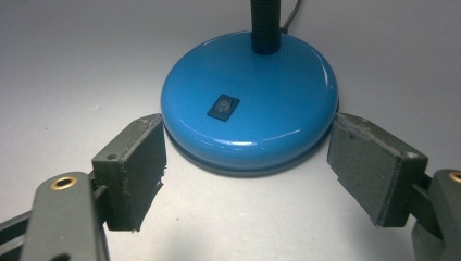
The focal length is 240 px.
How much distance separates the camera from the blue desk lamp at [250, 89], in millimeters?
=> Around 173 millimeters.
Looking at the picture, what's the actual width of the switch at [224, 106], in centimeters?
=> Around 1.4 centimeters.
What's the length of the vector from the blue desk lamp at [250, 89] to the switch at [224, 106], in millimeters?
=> Around 24 millimeters.
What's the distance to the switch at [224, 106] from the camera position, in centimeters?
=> Around 16.5 centimeters.
